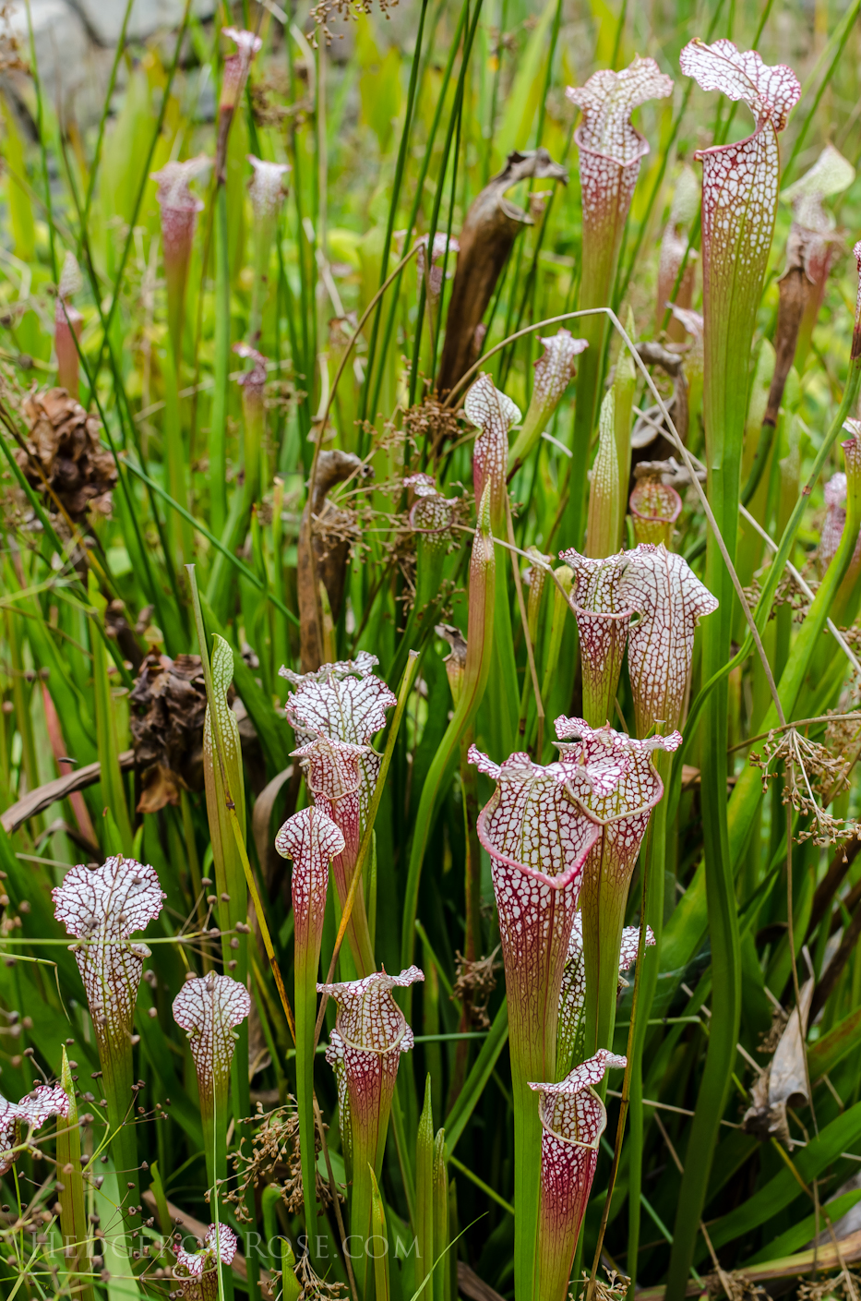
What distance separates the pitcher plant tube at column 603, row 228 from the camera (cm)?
62.7 centimetres

